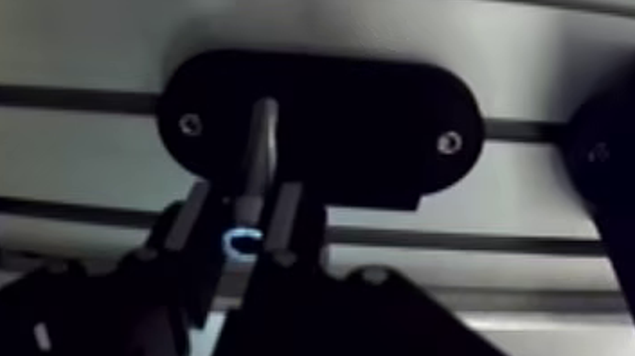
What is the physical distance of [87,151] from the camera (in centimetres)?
23.7

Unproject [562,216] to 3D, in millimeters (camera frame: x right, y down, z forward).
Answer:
(90, 15, 244)

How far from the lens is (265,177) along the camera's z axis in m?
0.182

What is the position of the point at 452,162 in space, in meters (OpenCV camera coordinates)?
(0.043, -0.005, 0.217)

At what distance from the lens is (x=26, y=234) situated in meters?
0.261

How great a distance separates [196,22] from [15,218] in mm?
117

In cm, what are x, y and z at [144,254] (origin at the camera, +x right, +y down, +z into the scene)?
(-3.6, 1.6, 14.0)

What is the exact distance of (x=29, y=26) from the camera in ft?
0.685

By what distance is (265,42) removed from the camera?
0.210 meters

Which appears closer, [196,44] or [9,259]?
[196,44]

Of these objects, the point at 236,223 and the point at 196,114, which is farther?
the point at 196,114

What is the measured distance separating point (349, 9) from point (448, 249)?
10.3cm

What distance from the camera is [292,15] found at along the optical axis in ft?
0.670

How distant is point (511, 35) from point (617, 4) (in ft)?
0.122

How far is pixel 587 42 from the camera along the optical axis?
203 mm

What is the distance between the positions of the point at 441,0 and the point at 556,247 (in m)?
0.115

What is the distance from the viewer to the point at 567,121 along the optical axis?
22.0 centimetres

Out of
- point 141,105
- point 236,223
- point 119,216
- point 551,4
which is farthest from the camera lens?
point 119,216

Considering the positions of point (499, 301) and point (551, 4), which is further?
point (499, 301)

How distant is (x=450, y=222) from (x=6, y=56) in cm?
16.7

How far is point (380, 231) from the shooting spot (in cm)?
25.7

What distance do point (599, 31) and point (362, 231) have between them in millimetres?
112

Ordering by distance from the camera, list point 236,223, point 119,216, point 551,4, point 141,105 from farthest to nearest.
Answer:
point 119,216 > point 141,105 > point 551,4 > point 236,223
